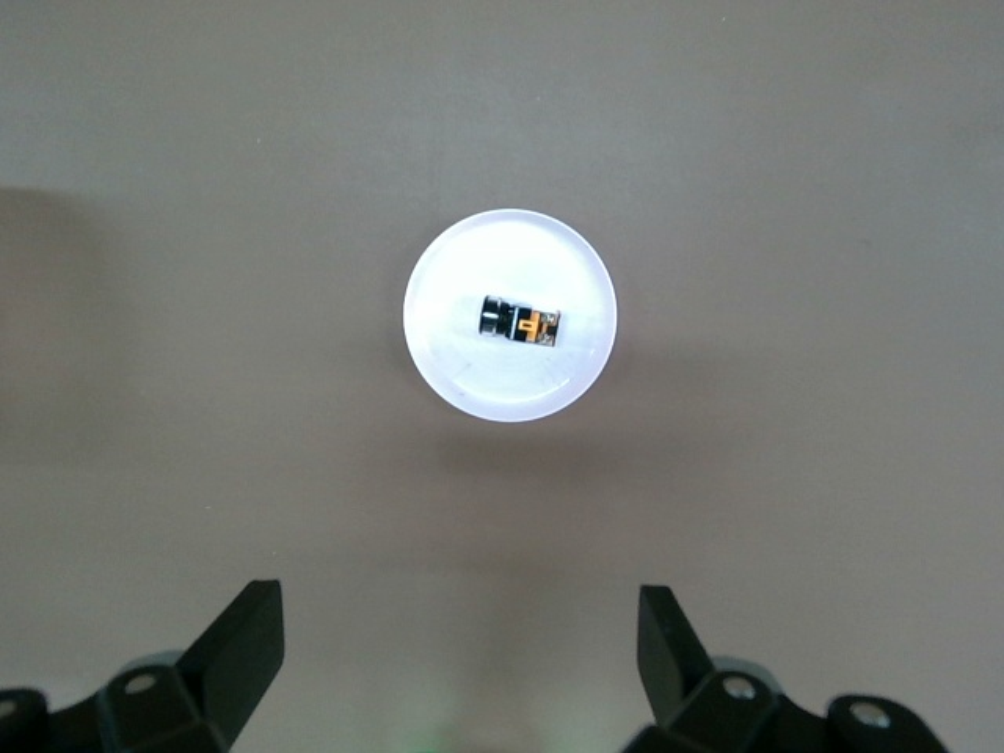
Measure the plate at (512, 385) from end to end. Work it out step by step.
Actual span ≈ 18.3 cm
Edge pixels: (403, 316), (617, 316)
Span in pixels = 617 - 403 = 214 px
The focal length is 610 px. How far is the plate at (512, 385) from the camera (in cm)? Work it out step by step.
Distance = focal length × actual span / span in pixels = 610 × 18.3 / 214 = 52.2 cm
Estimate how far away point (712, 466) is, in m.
0.562
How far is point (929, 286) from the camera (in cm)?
51.9
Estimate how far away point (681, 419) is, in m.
0.553
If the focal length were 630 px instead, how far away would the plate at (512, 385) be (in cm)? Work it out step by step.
Distance = focal length × actual span / span in pixels = 630 × 18.3 / 214 = 53.9 cm
